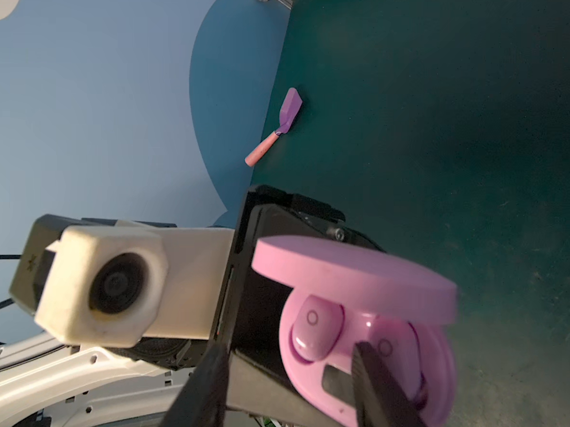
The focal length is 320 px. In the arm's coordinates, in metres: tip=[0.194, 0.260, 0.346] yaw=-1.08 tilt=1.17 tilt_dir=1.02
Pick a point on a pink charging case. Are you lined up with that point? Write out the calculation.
Pink charging case: at (307, 383)
Going straight down, the gripper lands at: (307, 355)
Offset right in the picture: about -0.003 m
Offset up in the picture: about -0.008 m
Picture right, in the arm's axes = (cos(yaw), sin(yaw)) = (cos(-1.08), sin(-1.08)) = (0.471, -0.882)
Picture up, in the arm's axes = (-sin(yaw), cos(yaw)) = (0.882, 0.471)
Move = offset right * picture right + offset up * picture up = -0.003 * (0.471, -0.882) + (-0.008) * (0.882, 0.471) = (-0.008, -0.001) m
Goal = tip + move = (0.194, 0.260) + (-0.008, -0.001) = (0.186, 0.259) m
Length of the move = sqrt((-0.008)^2 + (-0.001)^2) = 0.008 m
Lined up (within 0.02 m)? 0.008 < 0.02, so yes
